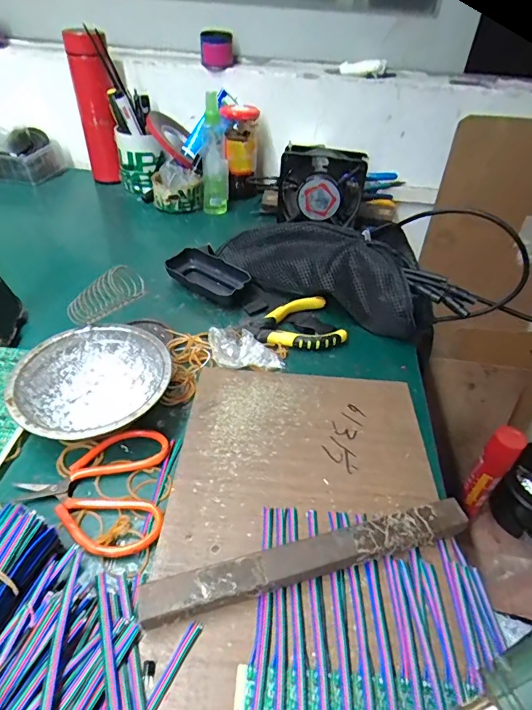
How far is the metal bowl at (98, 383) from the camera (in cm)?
36.6
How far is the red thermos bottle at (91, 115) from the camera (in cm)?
68.9
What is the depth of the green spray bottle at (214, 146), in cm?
66.8
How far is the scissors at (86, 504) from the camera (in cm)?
31.4
